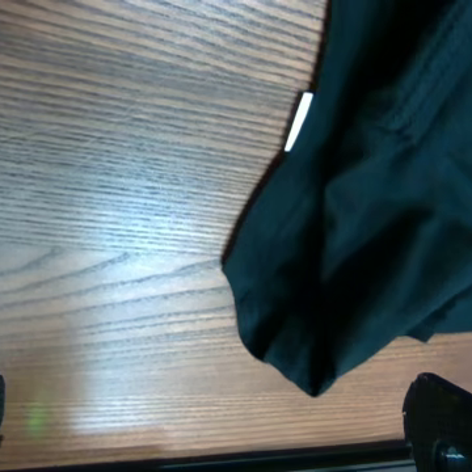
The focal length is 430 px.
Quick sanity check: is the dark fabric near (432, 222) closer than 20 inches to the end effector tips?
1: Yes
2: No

1

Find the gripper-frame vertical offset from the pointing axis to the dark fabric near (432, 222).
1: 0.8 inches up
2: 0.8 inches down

2

